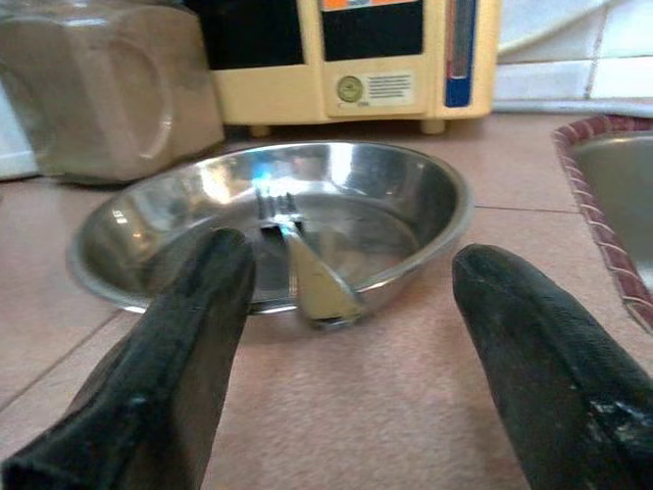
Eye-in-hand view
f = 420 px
**What's the camera's distance to the point at x=464, y=412? No need to be exact.**
about 11cm

**In three-dimensional space, how far apart are the point at x=400, y=421 and the point at x=464, y=412? No need to be exact.**
about 2cm

**Report the depth value at the point at x=400, y=421. No need to be exact.**
about 11cm

**Figure out whether the point at x=467, y=469 or the point at x=320, y=221 is nearer the camera.**
the point at x=467, y=469

